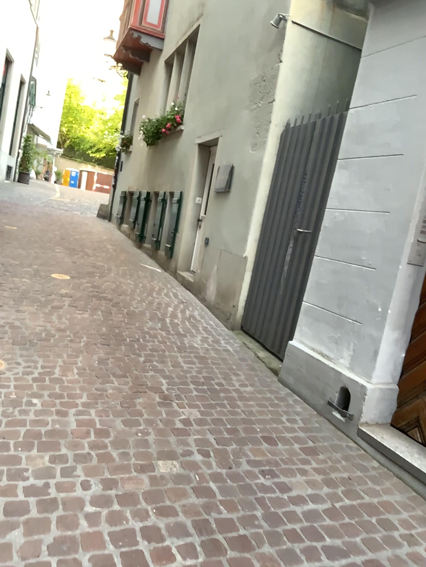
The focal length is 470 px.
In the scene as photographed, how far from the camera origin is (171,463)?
226 cm

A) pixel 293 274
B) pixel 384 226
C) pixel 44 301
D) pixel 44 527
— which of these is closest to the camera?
pixel 44 527

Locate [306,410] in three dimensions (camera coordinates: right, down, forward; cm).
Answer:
(63, 89, 317)

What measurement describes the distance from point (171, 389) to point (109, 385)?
402 mm

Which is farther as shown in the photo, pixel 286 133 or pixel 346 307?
pixel 286 133

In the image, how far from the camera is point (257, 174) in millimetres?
4652

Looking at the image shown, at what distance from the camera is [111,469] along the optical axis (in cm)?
213

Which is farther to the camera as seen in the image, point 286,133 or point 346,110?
point 286,133

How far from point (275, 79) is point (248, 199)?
118 centimetres

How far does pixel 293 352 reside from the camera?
3.56m

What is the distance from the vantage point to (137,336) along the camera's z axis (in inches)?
158

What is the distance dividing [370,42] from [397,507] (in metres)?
2.89

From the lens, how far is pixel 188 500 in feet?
6.60

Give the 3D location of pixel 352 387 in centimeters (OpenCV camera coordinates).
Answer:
(86, 68, 290)

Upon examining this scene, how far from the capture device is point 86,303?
464 cm

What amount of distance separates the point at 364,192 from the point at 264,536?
7.05 ft

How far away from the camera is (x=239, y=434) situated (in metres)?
2.67

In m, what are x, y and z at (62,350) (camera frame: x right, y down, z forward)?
(-1.08, 0.52, 3.40)

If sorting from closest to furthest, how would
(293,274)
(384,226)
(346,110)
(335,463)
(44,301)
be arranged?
(335,463), (384,226), (346,110), (293,274), (44,301)

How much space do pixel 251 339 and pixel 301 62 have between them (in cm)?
271

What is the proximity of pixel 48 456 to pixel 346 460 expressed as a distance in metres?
1.55

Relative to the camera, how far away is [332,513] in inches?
83.0
